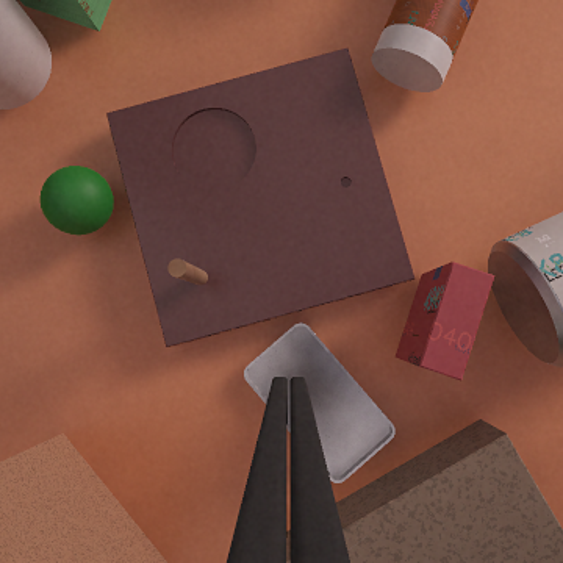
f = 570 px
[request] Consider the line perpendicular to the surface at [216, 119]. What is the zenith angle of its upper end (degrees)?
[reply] 0
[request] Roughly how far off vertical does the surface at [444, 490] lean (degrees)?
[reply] 90
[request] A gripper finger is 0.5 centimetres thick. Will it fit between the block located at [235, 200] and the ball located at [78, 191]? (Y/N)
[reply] Y
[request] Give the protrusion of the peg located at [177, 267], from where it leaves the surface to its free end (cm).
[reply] 5.9
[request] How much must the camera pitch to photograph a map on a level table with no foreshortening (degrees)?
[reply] 5
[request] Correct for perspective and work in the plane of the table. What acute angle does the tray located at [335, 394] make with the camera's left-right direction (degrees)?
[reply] 49
